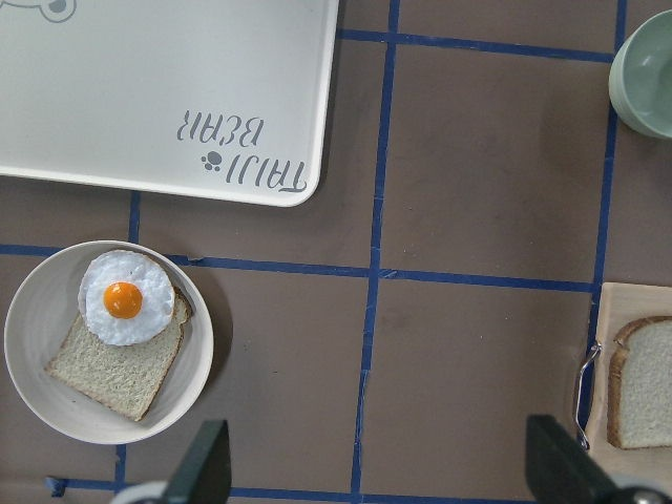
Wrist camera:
1. How far left or right of the fingertips is the plate near 32,326? No need to be exact. Say it as you would aloud.
Left by three hundred twelve millimetres
2. How far does the arm still need to advance before the fingertips are even with the plate near 32,326? No need to be exact. Say it as you would aloud.
Three hundred ten millimetres
